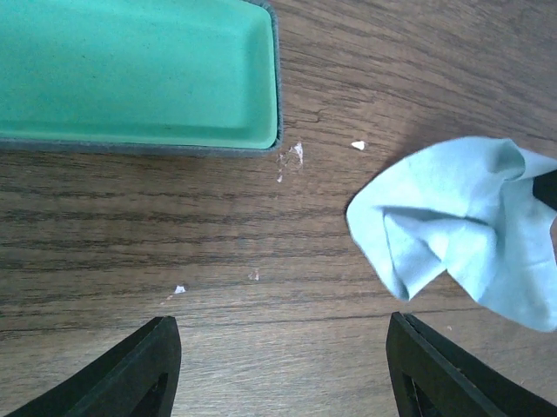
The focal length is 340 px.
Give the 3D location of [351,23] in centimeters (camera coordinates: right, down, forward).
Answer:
(3.8, -10.3, 18.5)

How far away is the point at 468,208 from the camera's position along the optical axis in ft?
0.677

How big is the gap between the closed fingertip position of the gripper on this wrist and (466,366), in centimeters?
4.7

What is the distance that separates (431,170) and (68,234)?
188mm

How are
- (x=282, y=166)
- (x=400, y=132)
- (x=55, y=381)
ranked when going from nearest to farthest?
(x=55, y=381) → (x=282, y=166) → (x=400, y=132)

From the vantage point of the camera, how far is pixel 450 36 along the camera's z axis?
0.713 feet

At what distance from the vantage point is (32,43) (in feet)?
0.407

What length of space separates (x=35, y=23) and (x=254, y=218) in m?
0.112

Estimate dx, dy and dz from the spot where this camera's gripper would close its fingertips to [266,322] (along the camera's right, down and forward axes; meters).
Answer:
(-0.008, 0.018, 0.065)

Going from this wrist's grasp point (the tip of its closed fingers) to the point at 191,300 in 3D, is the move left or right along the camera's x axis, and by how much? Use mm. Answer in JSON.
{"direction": "left", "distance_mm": 39}

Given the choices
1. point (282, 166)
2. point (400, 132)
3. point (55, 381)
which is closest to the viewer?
point (55, 381)

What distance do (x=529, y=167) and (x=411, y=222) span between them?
2.74 inches

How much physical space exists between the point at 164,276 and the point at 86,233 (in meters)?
0.034

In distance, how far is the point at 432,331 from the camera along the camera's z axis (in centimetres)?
7.9

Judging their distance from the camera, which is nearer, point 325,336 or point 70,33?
point 70,33

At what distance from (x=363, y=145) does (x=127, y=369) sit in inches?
6.17

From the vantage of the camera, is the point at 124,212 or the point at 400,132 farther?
the point at 400,132

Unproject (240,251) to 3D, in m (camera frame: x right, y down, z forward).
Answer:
(-0.019, 0.018, 0.156)

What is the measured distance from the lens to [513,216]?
0.199m

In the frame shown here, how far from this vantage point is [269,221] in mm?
162

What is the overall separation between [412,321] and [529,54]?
0.881ft

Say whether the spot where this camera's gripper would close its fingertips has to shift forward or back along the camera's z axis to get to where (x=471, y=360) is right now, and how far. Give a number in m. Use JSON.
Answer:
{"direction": "back", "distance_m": 0.031}

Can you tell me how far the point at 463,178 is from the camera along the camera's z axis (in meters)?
0.203

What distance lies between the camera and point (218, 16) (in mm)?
148

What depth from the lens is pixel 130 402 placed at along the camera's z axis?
6.7cm

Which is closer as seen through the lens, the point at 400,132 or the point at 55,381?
the point at 55,381

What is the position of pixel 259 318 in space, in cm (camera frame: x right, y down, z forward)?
(-1.0, 5.0, 15.9)
